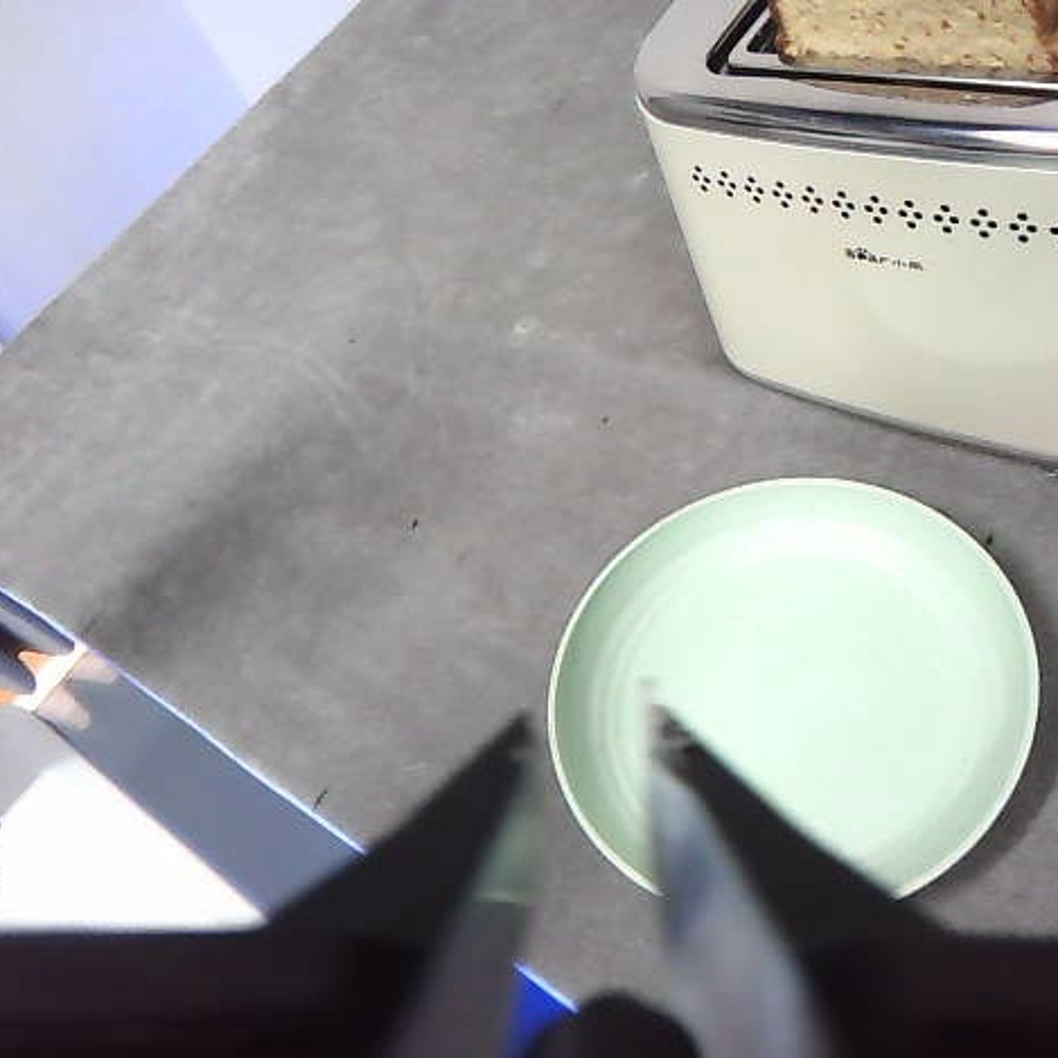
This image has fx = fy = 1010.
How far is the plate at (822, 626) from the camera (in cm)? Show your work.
Real span ≈ 19.7 cm
Edges: (551, 681), (1039, 690)
Apparent span = sqrt((1039 - 551)^2 + (690 - 681)^2) = 488 px
Depth = focal length * real span / apparent span = 1010 * 19.7 / 488 = 40.8 cm
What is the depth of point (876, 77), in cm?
36.2
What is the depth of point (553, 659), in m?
0.453
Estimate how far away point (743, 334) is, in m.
0.495
